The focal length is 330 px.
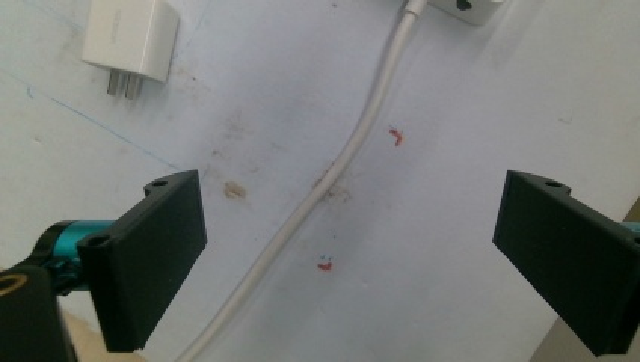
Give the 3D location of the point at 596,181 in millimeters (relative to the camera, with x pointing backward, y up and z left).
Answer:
(-200, 0, -171)

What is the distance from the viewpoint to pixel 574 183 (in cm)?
20.1

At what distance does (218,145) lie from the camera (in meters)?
0.22

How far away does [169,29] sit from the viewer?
21.5 cm

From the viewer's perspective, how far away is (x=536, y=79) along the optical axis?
200 millimetres

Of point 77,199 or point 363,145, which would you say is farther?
point 77,199

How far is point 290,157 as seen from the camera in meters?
0.22

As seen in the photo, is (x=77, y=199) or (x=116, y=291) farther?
(x=77, y=199)

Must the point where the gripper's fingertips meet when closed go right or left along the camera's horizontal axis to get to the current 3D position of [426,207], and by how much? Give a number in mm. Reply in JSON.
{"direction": "right", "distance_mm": 59}

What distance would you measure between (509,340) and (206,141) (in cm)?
23.9

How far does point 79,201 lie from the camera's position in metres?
0.23

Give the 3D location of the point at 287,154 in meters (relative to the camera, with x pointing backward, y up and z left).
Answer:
(-0.218, 0.018, 0.022)

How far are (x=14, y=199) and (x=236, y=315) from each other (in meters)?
0.18

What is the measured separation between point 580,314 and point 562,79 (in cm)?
18.1

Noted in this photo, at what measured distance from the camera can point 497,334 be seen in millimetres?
211

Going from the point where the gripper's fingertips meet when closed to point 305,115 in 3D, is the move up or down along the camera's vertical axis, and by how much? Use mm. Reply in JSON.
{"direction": "up", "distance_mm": 51}

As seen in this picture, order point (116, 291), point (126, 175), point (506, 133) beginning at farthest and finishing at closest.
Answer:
point (126, 175), point (506, 133), point (116, 291)

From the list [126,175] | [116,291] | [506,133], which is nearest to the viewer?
[116,291]

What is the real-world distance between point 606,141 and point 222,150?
242mm

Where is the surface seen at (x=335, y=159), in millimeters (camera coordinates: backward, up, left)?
(-215, 14, -10)

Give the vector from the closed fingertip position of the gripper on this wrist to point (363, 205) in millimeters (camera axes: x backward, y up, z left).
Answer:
(-101, -9, -18)

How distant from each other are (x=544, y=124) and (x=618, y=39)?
0.06 m

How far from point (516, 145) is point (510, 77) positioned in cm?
4.2

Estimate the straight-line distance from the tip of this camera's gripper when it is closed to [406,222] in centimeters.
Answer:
11.1

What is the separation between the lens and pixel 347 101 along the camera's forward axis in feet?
0.70

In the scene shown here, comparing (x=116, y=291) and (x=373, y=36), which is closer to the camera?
(x=116, y=291)

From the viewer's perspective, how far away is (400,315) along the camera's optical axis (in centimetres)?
21.6
